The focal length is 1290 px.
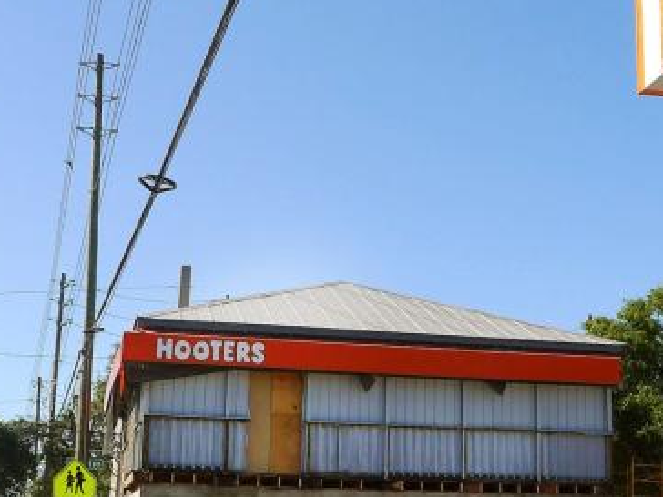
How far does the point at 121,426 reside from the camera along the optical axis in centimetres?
3734

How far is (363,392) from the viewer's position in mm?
30200

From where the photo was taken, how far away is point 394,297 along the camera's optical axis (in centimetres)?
3606

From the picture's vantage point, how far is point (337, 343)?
2968 cm

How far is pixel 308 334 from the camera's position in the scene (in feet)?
98.2

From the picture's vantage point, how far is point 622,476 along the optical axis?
40974 millimetres

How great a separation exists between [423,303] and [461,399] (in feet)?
17.8

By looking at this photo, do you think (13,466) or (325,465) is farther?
(13,466)

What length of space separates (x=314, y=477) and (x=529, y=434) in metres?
5.32

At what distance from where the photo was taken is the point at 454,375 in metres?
30.0

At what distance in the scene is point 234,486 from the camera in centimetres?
2945

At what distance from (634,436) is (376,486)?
13035 millimetres

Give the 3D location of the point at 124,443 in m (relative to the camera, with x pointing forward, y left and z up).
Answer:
(35.54, 5.58, -5.29)

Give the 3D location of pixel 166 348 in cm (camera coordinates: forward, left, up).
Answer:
(2854, 358, -219)

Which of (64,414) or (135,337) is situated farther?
(64,414)

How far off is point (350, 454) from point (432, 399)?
2345mm

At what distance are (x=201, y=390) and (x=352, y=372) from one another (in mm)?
3450

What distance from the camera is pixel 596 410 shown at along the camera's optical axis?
31.3m

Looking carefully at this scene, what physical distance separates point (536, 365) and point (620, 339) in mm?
12722

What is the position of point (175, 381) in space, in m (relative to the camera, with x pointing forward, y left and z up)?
(29.49, 3.50, -3.00)

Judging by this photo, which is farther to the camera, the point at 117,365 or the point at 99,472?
the point at 99,472
